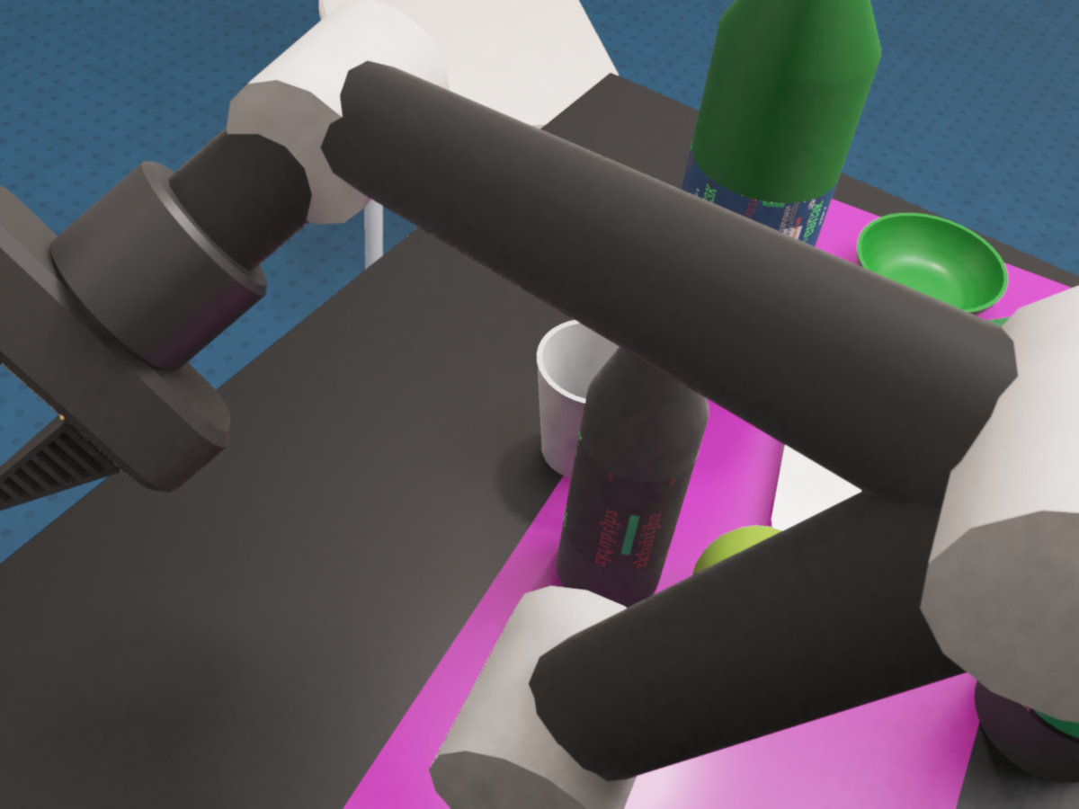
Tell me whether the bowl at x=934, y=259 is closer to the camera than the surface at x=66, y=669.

no

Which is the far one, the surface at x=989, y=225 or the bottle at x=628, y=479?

surface at x=989, y=225

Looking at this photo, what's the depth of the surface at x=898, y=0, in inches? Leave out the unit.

122.3

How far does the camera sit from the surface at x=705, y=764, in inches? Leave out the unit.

23.5

